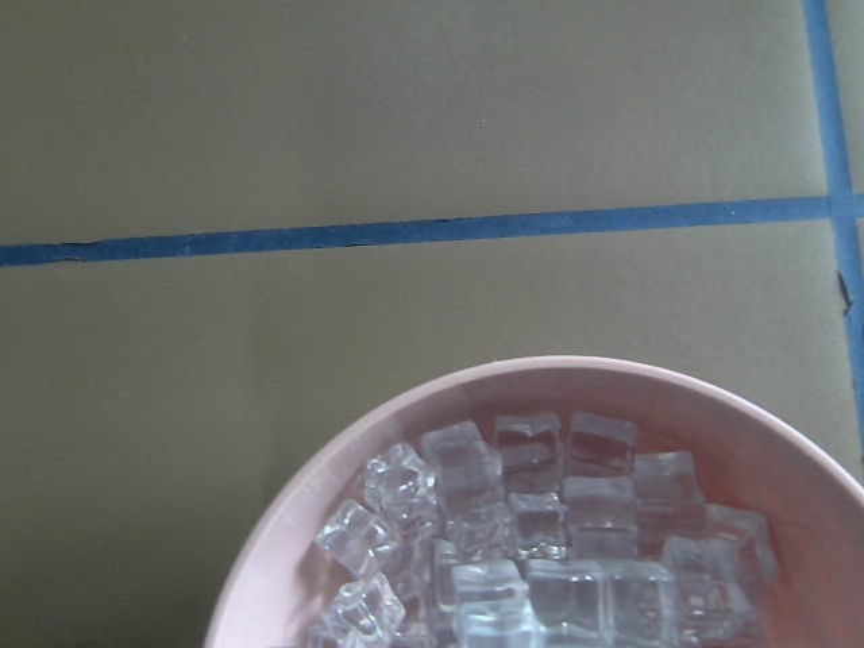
Q: will need to grip the ice located at x=601, y=442, how wide is it
Use inches.
A: Around 0.9 inches across.
Q: Report the depth value at the ice located at x=601, y=442. Use inches.
A: Maybe 8.6 inches.
